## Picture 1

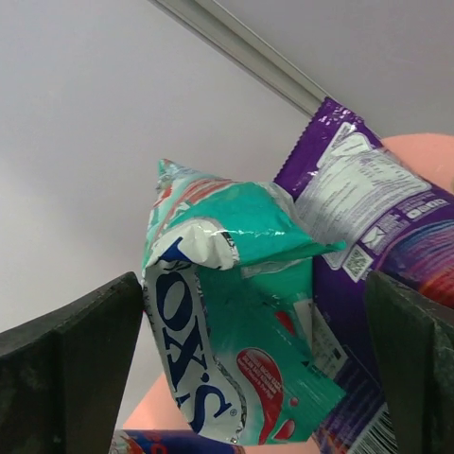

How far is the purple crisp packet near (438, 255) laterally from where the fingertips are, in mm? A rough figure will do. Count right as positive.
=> +67
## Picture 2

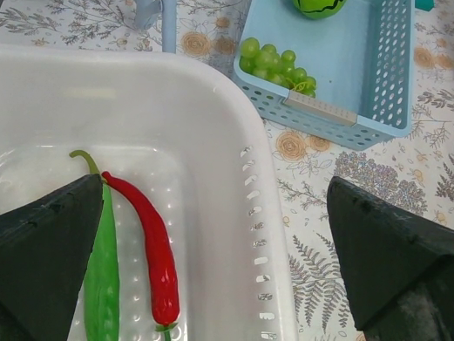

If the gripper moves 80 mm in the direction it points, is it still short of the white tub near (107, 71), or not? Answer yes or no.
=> Yes.
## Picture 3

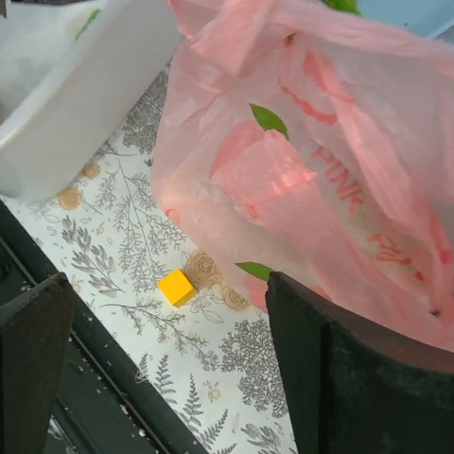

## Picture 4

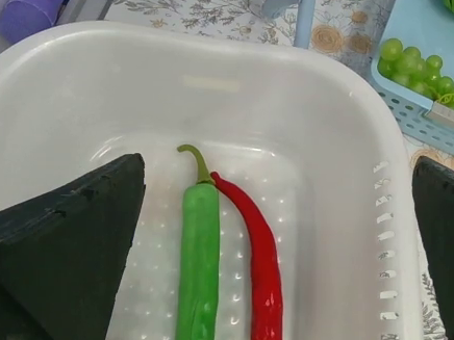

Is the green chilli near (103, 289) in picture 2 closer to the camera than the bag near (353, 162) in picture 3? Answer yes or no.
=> No.
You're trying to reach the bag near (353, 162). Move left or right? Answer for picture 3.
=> right
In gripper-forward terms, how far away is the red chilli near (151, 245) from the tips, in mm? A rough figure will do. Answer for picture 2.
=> 68
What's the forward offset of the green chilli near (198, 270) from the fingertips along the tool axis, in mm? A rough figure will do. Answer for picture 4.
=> 48
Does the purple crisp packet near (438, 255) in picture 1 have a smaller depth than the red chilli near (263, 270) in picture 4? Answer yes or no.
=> Yes.
